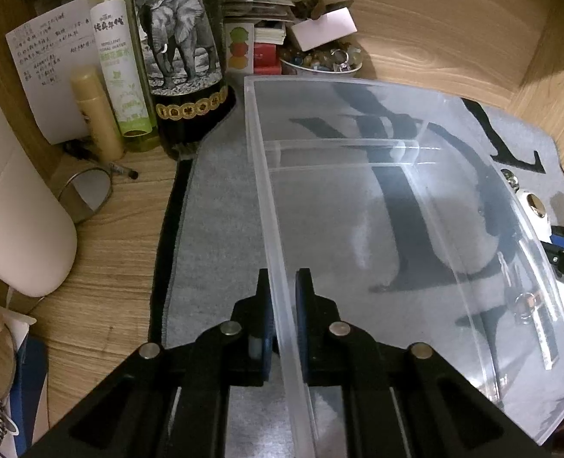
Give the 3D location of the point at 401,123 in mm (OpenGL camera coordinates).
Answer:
(102, 89, -196)

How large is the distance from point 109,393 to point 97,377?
4.96 inches

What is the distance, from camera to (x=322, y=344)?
0.08 m

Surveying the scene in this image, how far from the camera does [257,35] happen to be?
204 mm

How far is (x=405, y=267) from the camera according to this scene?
0.17 meters

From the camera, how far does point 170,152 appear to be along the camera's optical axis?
22.0 cm

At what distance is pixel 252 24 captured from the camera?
0.19 m

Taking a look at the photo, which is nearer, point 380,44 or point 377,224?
point 377,224

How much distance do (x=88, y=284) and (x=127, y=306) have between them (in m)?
0.04

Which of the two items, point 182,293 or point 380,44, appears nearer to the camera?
point 182,293

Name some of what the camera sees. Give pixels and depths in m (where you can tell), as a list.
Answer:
- green spray [122, 61]: 0.153 m
- clear bin [371, 208]
- bench [122, 234]: 0.186 m
- dark bottle [182, 40]: 0.131 m
- small yellow tube [96, 117]: 0.182 m

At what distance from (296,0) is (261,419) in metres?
0.32

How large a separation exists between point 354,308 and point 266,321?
0.299 ft

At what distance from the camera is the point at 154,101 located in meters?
0.17

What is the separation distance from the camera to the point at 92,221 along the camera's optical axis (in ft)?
0.62

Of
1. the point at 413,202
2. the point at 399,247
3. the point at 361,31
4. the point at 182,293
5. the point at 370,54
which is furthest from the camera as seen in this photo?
the point at 370,54

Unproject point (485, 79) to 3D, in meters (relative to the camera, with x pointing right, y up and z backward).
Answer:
(0.396, 0.281, -0.334)

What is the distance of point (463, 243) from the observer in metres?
0.18
